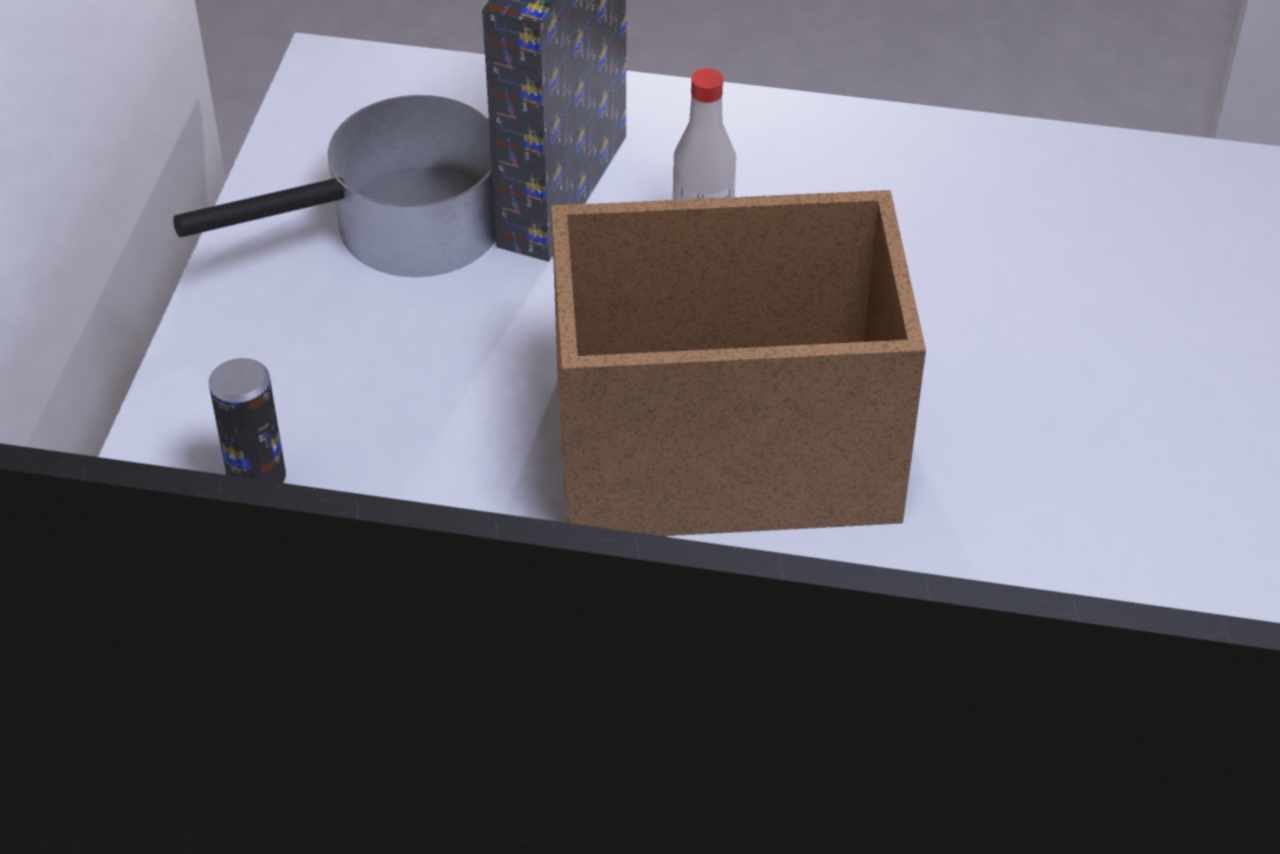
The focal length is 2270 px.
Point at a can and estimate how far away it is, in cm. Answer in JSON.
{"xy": [247, 420], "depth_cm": 196.8}
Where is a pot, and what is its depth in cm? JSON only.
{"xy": [398, 171], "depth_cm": 234.7}
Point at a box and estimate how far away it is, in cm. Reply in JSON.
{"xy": [551, 109], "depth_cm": 213.8}
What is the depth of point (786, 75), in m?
3.768
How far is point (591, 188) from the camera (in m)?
2.324
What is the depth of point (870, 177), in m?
2.348
